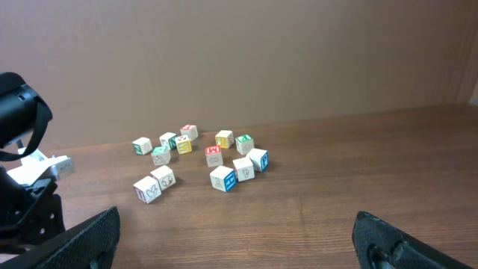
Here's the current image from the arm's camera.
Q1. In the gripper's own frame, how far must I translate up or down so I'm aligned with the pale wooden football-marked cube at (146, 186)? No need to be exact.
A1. down 178 millimeters

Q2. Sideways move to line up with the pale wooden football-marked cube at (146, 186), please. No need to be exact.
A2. left 153 millimeters

